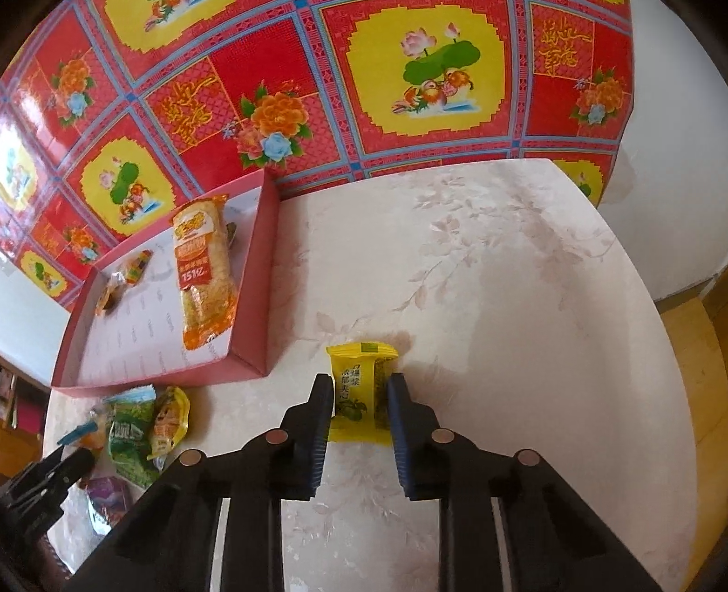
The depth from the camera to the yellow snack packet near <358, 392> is 117 mm.
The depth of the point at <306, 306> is 164 mm.
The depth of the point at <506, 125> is 188 mm.
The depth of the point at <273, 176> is 223 mm.
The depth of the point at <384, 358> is 125 mm.
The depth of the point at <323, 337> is 150 mm.
